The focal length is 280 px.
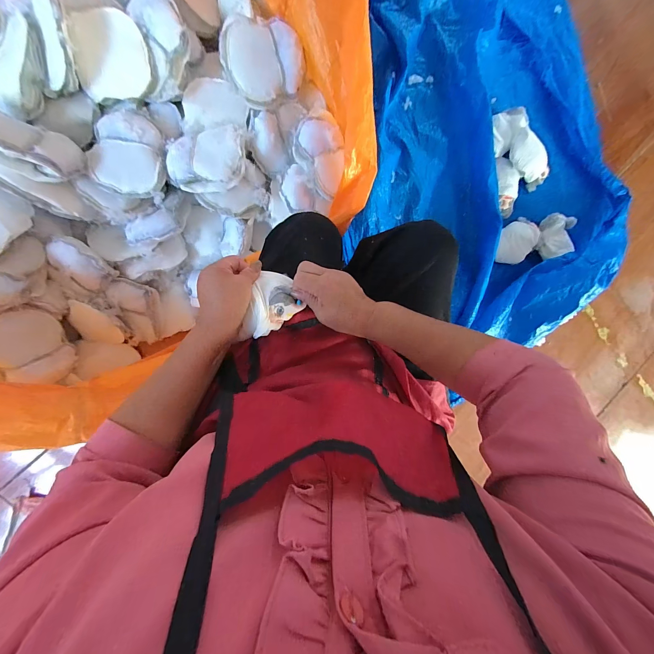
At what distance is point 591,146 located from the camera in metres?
0.88

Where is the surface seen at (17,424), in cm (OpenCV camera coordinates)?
(-49.1, 15.5, 45.1)

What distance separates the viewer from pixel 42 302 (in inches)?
23.85

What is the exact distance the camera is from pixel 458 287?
88.5 centimetres

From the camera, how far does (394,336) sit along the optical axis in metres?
0.36

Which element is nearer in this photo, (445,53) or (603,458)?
(603,458)

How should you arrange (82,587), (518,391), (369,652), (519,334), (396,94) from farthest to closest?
(519,334) > (396,94) > (518,391) > (82,587) > (369,652)

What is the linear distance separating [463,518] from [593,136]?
122.8 centimetres

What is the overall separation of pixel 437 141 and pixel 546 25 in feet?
1.61

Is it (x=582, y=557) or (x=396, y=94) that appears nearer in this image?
(x=582, y=557)

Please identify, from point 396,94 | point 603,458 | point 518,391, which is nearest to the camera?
point 603,458

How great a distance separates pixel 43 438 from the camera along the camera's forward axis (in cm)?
47.1

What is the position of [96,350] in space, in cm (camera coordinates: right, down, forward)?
(-62.8, 6.3, 77.5)

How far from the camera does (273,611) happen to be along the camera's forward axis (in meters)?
0.13

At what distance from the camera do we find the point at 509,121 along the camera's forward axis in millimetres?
858

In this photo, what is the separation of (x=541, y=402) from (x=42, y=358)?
2.892ft

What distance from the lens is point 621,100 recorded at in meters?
0.96

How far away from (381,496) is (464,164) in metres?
1.00

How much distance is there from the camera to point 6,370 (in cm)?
57.0

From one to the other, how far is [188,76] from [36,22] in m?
0.25

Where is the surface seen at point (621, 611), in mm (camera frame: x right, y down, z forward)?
(150, 145, 145)

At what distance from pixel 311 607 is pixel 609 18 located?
1.66m

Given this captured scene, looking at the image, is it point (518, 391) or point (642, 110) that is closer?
point (518, 391)
